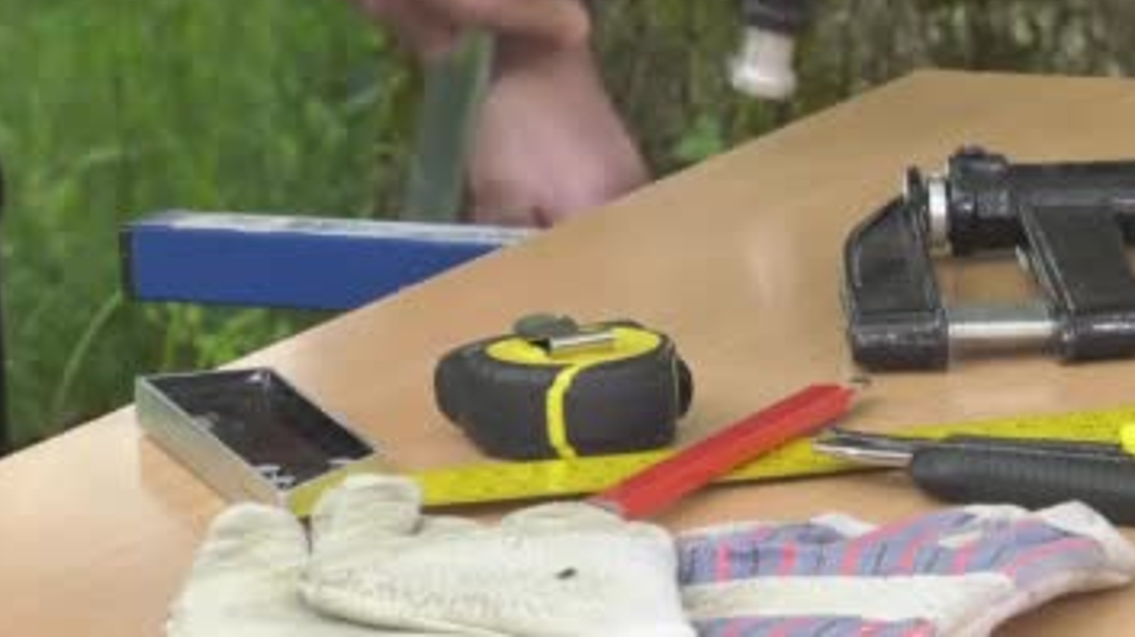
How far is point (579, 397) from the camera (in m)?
2.141
